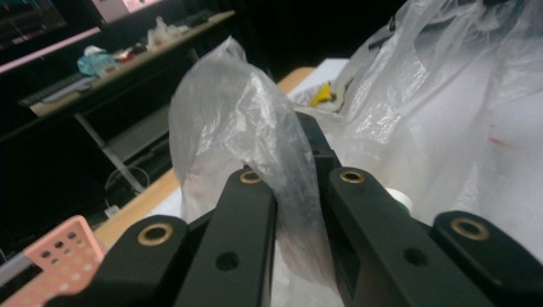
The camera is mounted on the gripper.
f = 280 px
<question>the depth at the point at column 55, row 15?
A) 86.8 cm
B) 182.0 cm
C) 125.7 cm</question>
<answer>C</answer>
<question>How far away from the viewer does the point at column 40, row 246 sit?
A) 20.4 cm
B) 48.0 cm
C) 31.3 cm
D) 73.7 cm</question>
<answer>C</answer>
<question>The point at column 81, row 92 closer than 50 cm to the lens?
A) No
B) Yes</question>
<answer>A</answer>
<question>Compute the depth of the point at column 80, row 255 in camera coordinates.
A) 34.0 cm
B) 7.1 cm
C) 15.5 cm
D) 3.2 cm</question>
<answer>A</answer>
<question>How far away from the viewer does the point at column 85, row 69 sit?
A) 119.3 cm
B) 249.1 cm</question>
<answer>A</answer>
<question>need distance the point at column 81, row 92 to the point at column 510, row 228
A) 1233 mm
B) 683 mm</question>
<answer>A</answer>
